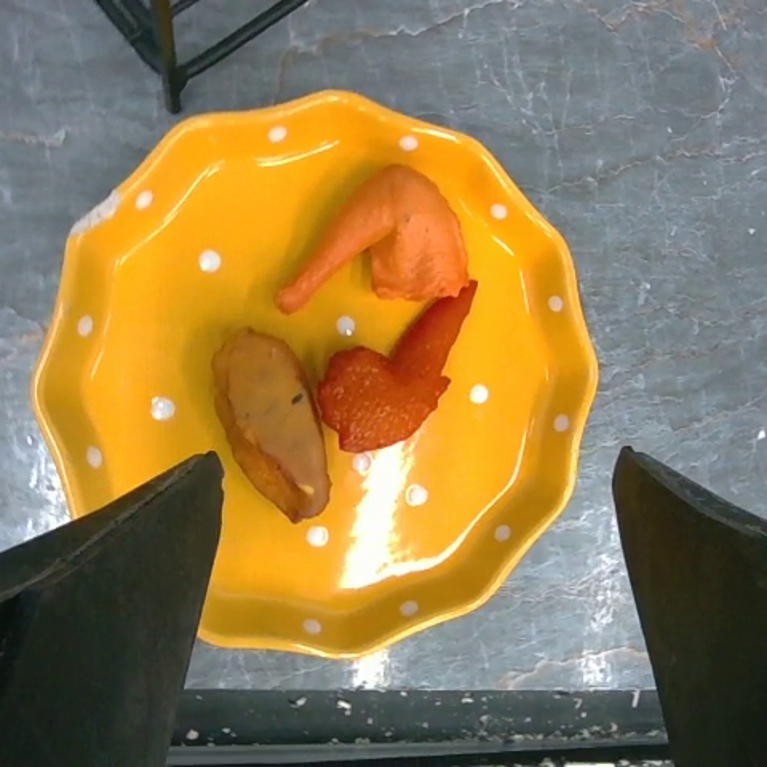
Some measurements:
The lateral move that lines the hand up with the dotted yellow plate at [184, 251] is 8 cm left.
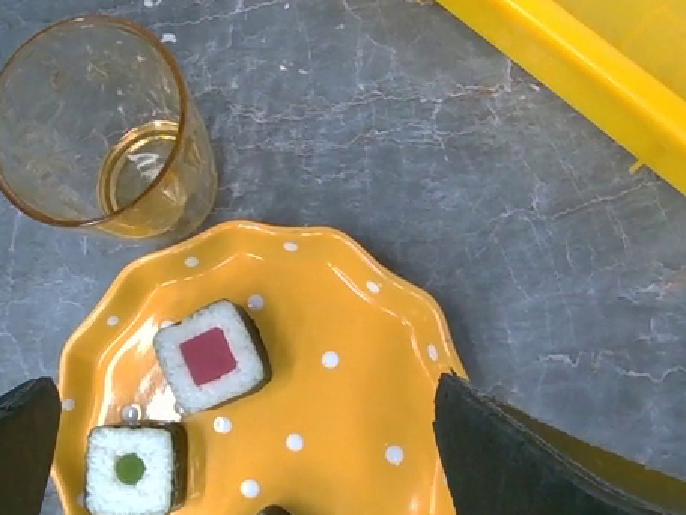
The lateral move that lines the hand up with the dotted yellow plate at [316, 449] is 3 cm right.
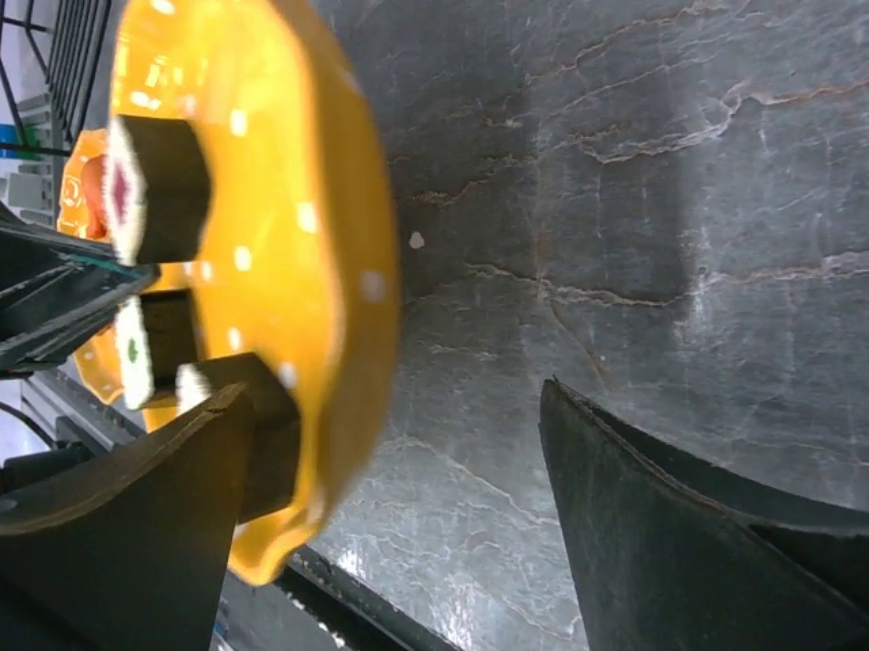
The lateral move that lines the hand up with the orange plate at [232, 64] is 5 cm left.
